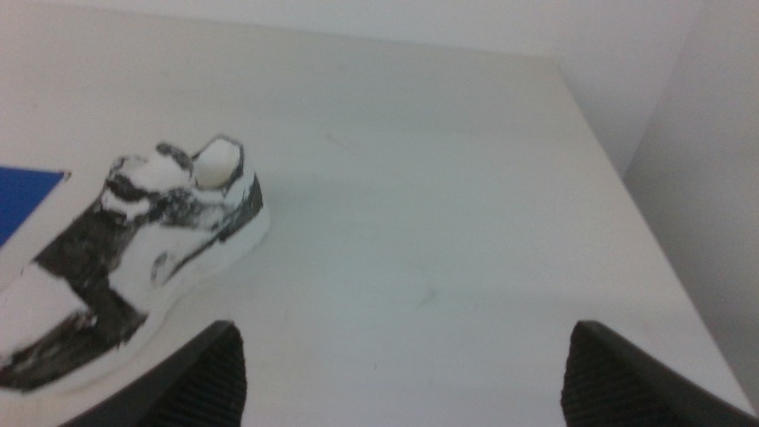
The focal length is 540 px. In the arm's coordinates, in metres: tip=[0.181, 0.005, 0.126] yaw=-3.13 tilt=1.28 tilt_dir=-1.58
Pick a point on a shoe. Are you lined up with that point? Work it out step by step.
Shoe: pixel (131, 267)
Going straight down, the gripper lands: below the picture
Offset right in the picture: about -0.119 m
Offset up in the picture: about 0.112 m
Picture right, in the arm's axes = (cos(yaw), sin(yaw)) = (cos(-3.13), sin(-3.13)) = (-1.000, -0.012)
Picture up, in the arm's axes = (-sin(yaw), cos(yaw)) = (0.012, -1.000)
Move = offset right * picture right + offset up * picture up = -0.119 * (-1.000, -0.012) + 0.112 * (0.012, -1.000) = (0.120, -0.111) m
Target = tip + move = (0.181, 0.005) + (0.120, -0.111) = (0.301, -0.106) m
Distance to move = sqrt(0.120^2 + (-0.111)^2) = 0.163 m
Lined up (within 0.02 m)? 0.163 >= 0.02, so no
